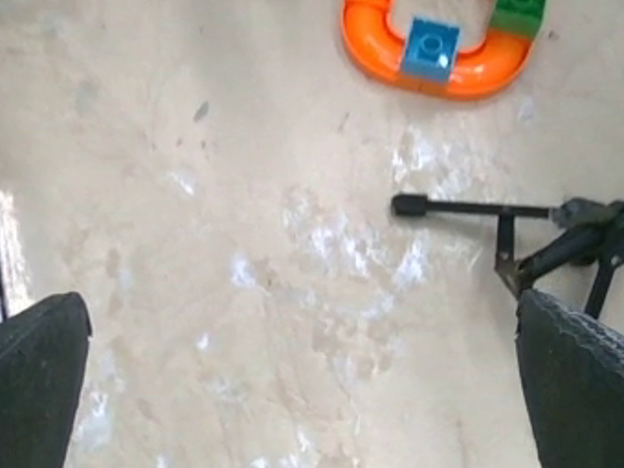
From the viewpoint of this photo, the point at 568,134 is 51.4 centimeters away.
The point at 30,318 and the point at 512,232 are 37.5 centimeters apart.
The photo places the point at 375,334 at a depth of 46.8 centimeters.
